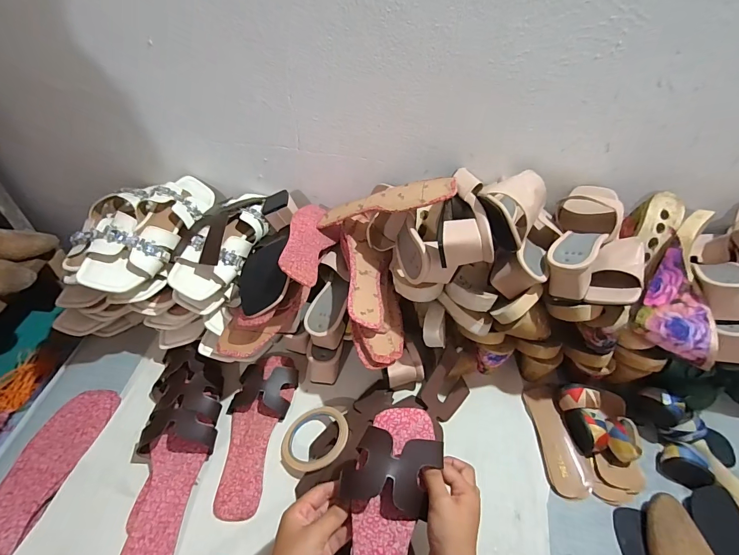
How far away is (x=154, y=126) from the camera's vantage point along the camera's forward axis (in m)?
0.633

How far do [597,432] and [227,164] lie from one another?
75.1 centimetres

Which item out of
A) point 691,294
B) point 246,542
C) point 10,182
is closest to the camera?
point 246,542

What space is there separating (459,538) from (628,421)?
15.66 inches

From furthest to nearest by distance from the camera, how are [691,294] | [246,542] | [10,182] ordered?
1. [10,182]
2. [691,294]
3. [246,542]

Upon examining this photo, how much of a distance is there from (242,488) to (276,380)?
15.6 centimetres

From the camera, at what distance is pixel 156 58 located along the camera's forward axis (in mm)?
559

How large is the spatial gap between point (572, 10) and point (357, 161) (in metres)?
0.358

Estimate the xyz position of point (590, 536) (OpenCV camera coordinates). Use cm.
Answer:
(30.3, 35.4, 51.2)

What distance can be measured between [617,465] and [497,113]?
0.572 m

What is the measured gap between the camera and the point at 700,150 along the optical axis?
590mm

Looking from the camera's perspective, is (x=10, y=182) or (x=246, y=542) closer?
(x=246, y=542)

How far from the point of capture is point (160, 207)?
0.628 metres

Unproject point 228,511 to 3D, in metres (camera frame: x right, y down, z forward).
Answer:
(-0.186, 0.309, 0.493)

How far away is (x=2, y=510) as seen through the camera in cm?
46.3

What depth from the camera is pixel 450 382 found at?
633 mm

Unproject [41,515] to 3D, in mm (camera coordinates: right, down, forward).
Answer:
(-408, 296, 464)

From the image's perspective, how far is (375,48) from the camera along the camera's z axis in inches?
20.65

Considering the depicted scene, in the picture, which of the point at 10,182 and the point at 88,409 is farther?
the point at 10,182

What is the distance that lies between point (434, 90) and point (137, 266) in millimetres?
509

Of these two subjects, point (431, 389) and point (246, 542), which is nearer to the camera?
point (246, 542)

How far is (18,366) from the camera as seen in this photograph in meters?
0.741

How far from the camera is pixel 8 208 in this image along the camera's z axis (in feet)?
2.379
